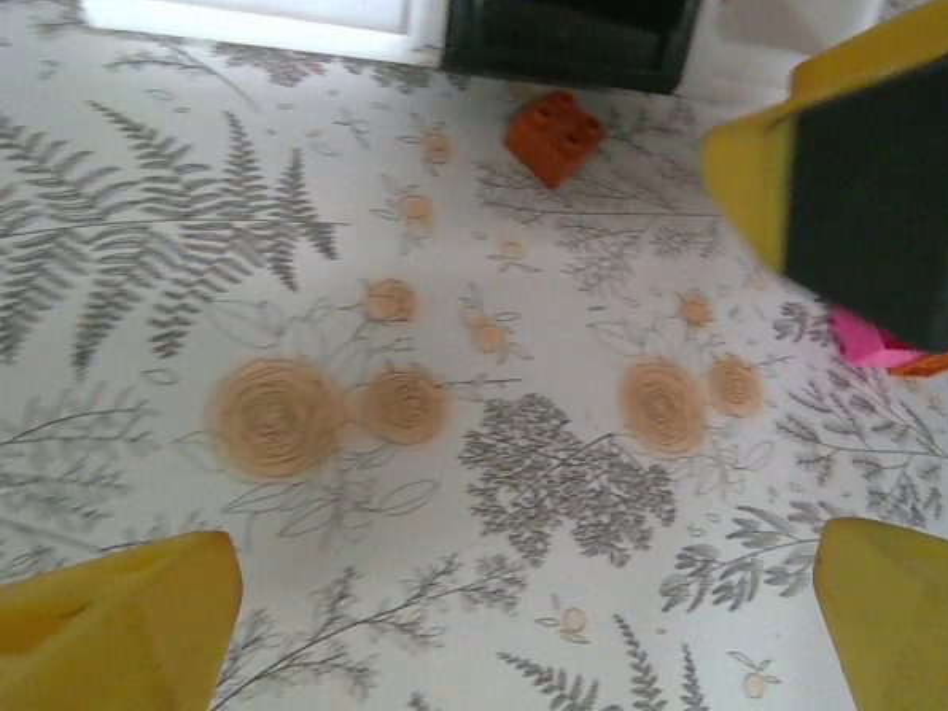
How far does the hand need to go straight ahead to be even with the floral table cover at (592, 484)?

0.110 metres

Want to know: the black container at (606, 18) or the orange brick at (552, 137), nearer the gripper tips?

the orange brick

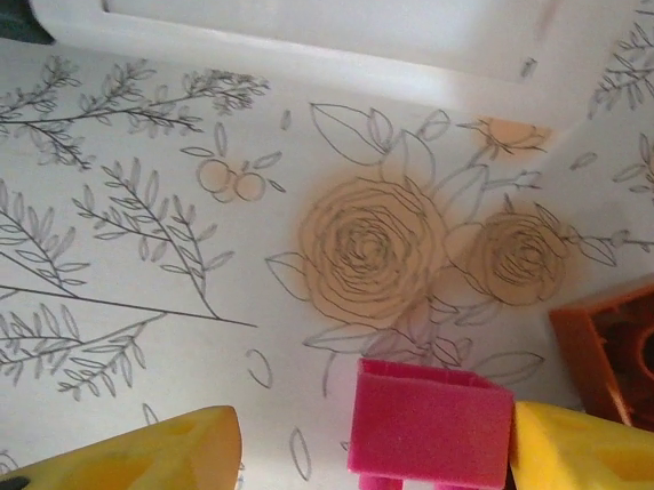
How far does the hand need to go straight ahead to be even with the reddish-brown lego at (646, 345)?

0.019 metres

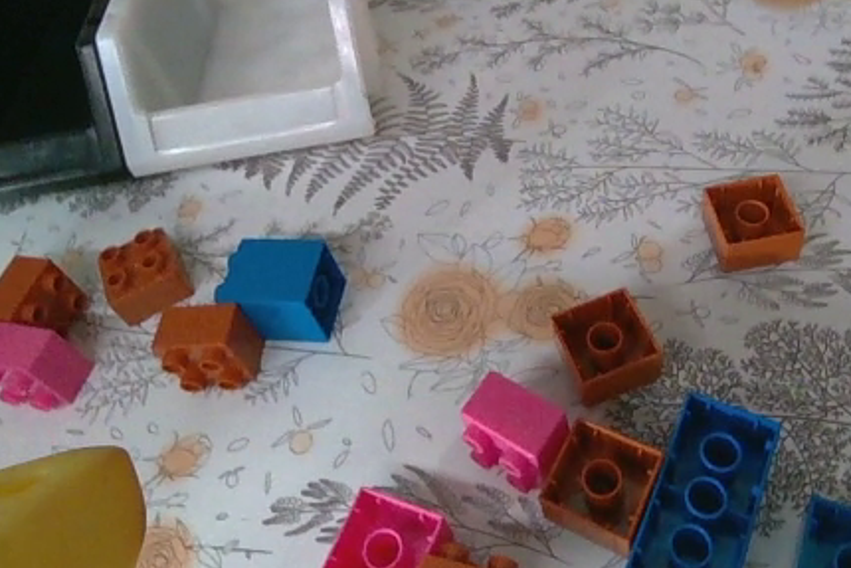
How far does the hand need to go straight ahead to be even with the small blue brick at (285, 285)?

0.196 metres

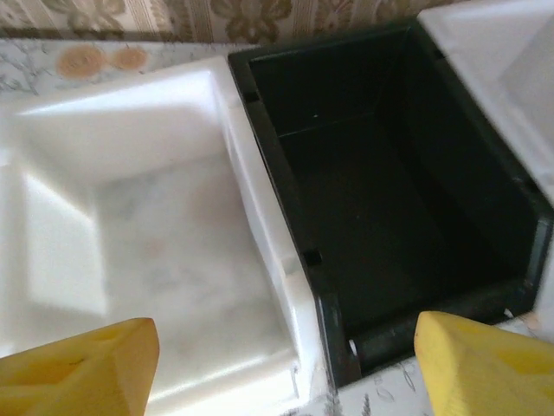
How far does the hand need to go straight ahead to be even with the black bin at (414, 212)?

0.141 metres

